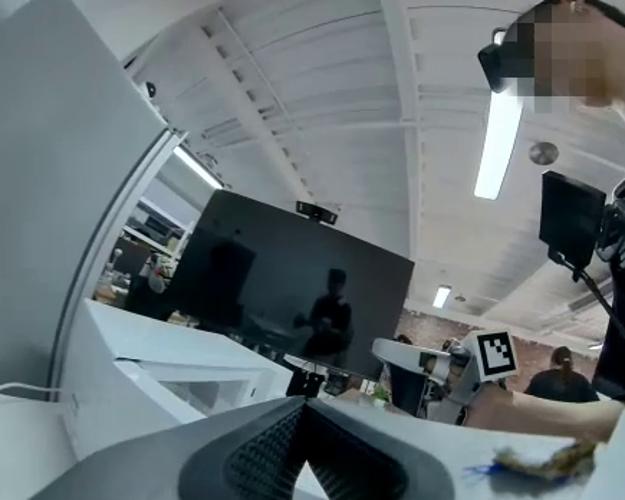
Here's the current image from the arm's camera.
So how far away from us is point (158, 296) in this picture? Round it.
Around 170 cm.

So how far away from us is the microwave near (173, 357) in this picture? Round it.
Around 30 cm.

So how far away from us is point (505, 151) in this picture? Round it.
Around 108 cm.

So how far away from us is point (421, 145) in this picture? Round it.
Around 185 cm.

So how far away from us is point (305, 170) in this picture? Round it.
Around 284 cm.

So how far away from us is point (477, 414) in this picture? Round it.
Around 18 cm.

